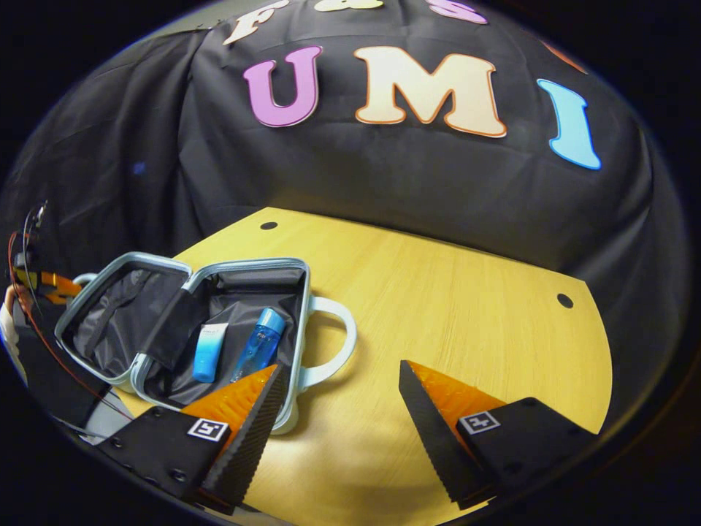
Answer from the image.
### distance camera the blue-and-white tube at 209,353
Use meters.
0.280 meters

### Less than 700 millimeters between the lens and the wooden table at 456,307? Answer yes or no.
Yes

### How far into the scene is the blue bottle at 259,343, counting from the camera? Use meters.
0.309 meters

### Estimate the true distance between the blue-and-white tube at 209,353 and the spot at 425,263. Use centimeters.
48.9 centimeters

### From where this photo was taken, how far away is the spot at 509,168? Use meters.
0.430 meters

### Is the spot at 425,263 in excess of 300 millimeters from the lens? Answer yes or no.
Yes

